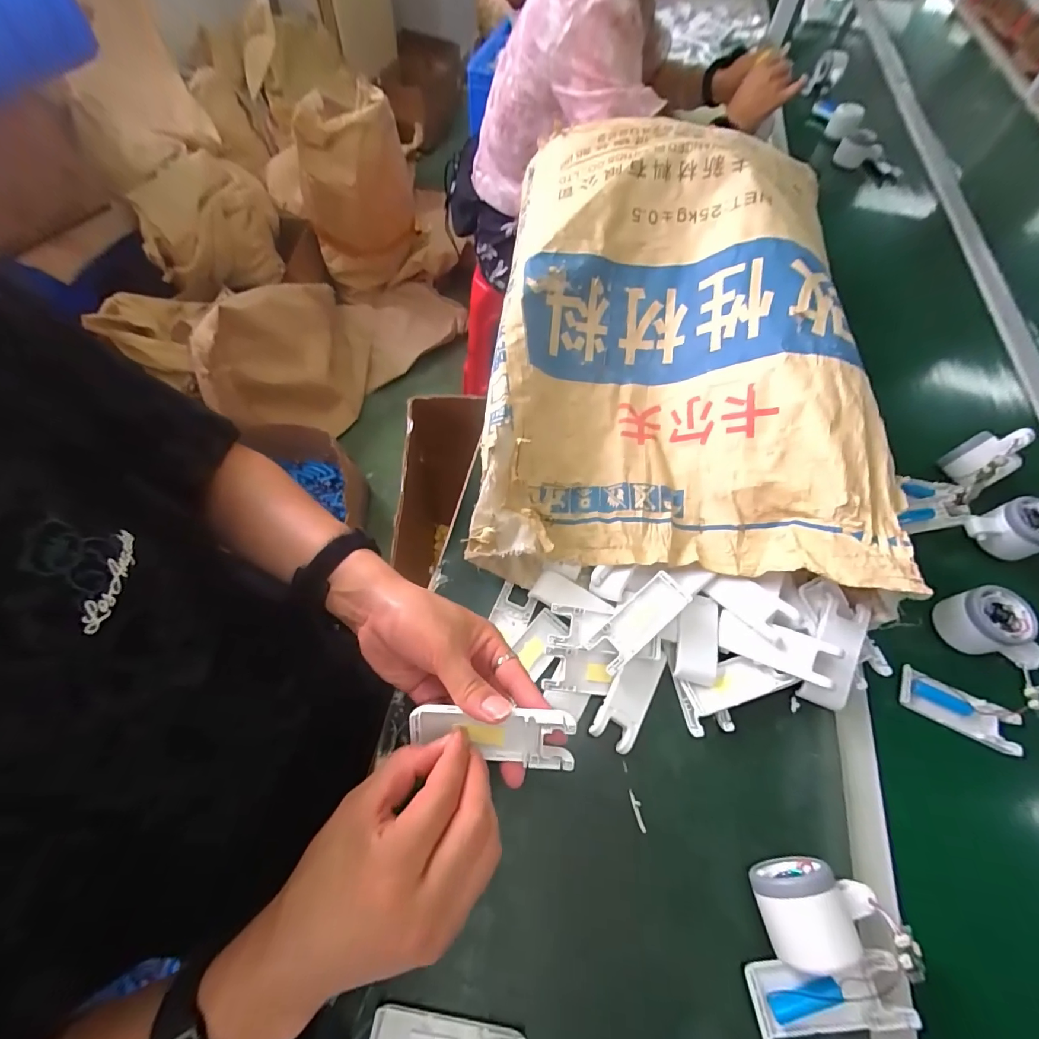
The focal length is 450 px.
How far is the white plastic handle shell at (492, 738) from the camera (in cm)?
28.7
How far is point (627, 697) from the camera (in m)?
0.396
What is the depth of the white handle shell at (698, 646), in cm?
42.9
